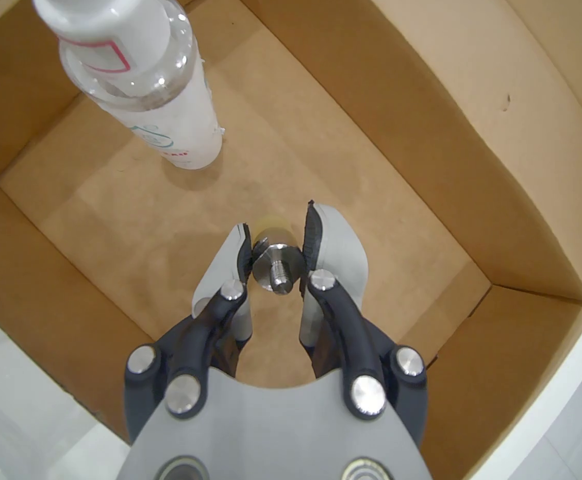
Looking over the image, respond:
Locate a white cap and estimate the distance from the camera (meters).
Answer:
[106,14], 0.045 meters

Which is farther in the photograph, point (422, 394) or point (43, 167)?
point (43, 167)

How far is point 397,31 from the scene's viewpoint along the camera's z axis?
0.10 metres

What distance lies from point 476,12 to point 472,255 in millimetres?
173

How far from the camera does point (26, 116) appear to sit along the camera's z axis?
0.12 m

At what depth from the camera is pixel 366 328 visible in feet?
0.25

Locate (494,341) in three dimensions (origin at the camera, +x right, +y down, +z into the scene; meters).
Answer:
(0.140, 0.071, 0.169)

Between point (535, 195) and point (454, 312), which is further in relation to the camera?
point (454, 312)

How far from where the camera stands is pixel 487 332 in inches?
6.97

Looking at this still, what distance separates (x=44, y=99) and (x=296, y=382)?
9.40 inches

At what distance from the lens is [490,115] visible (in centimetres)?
12.2

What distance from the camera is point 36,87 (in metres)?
0.12

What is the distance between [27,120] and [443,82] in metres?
0.23

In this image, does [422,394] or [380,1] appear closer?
[422,394]

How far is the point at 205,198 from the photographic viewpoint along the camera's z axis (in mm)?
159

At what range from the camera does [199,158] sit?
136 millimetres

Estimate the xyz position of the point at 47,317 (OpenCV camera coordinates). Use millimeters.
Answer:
(-113, 36, 108)
